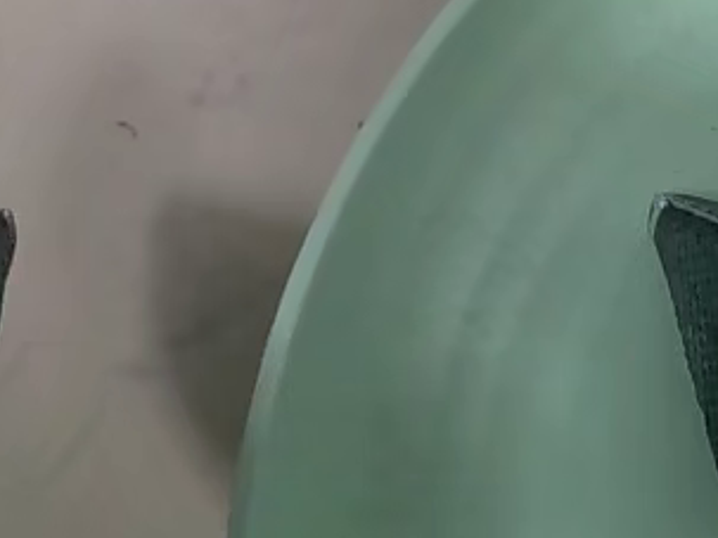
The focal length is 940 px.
[request] How far is the surface at column 422, row 138 from me, looking through this camera, in mm? Roughly is fine. Write numbers in words.
[reply] ninety-eight millimetres
[request] From the camera, how far is the surface at column 167, row 183, in mm? Roughly is fine. Write numbers in words.
[reply] one hundred twenty-four millimetres
[request] Along the viewing direction, how far away is the surface at column 321, row 337, in mm? Roughly is fine. Write numbers in words.
[reply] ninety-one millimetres
[request] So which is further, the surface at column 103, row 186 or the surface at column 465, row 252?
[reply] the surface at column 103, row 186
[request] I want to know how far the surface at column 572, row 48 is from the camera. (in mm) Roughly is fine. Write numbers in words.
[reply] one hundred three millimetres
